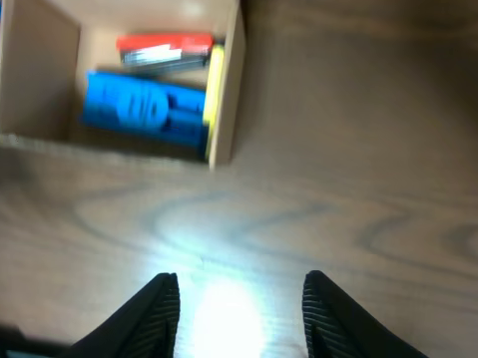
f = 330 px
depth of the blue clip located at [153, 109] (cm): 32.7
the blue clip located at [153, 109] left or right of hand: left
